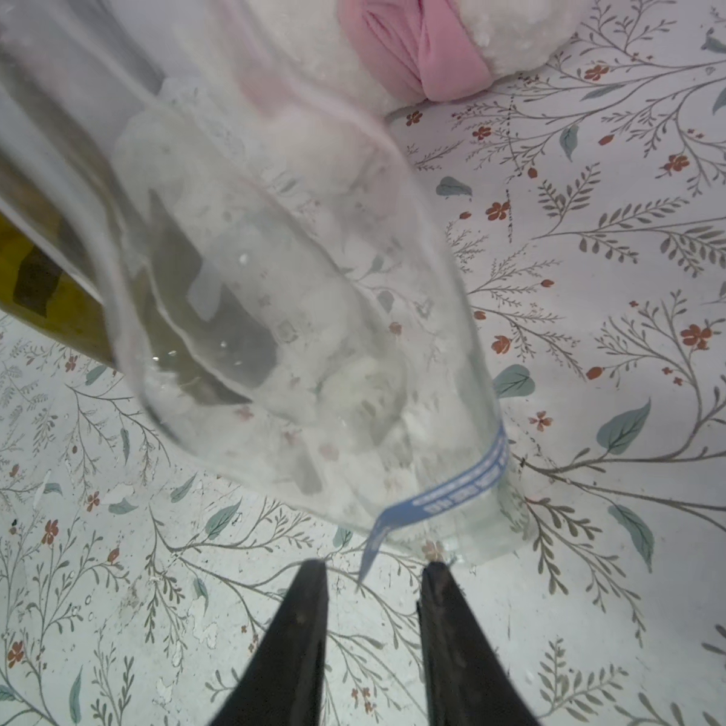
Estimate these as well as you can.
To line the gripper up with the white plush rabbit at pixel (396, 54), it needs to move 1.5 centimeters right.
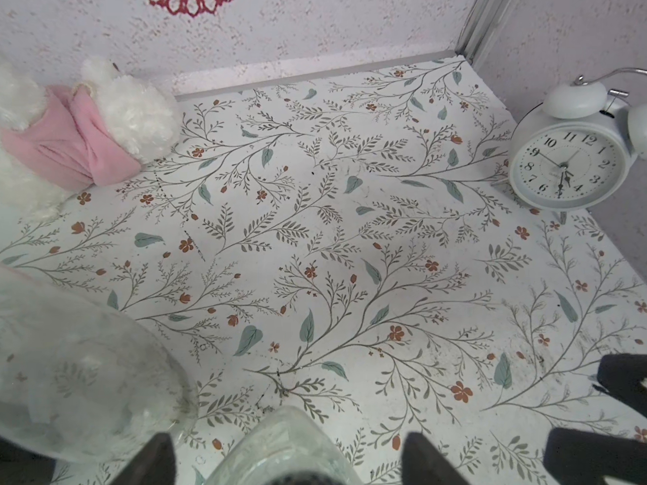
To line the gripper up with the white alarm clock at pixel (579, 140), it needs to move 29.8 centimeters right.
